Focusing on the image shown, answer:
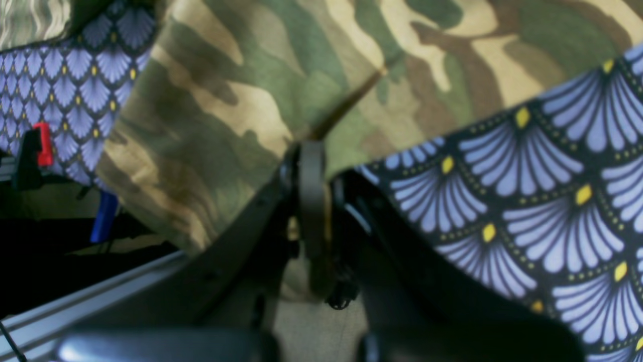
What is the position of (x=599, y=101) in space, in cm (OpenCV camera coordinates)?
(7.6, -2.2, 7.4)

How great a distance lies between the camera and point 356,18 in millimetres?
99

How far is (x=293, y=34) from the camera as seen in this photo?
0.356ft

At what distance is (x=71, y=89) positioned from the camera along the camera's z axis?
0.183 metres

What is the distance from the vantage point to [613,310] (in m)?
0.081

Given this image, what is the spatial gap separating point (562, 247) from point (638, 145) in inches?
1.33

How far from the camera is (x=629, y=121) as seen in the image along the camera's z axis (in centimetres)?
7.3

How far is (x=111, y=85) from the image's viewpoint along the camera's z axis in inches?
6.53

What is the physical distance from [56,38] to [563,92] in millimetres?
269

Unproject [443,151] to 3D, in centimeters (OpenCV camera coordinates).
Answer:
(4.0, -1.0, 9.1)

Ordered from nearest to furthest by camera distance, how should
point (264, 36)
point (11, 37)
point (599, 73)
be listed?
point (599, 73), point (264, 36), point (11, 37)

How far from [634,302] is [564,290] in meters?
0.019

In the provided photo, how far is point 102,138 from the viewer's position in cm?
17.5

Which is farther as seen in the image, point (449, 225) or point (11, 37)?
point (11, 37)

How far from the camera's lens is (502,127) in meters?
0.084

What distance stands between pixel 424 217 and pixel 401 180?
1.5 centimetres

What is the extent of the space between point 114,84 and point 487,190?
0.667 ft

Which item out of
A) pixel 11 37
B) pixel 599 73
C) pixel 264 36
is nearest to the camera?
pixel 599 73

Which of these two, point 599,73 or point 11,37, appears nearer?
point 599,73

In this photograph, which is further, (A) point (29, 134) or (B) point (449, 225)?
(A) point (29, 134)

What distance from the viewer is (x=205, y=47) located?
115mm

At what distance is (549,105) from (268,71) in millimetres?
97

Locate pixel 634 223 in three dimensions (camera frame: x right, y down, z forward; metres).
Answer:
(0.088, 0.012, 0.076)
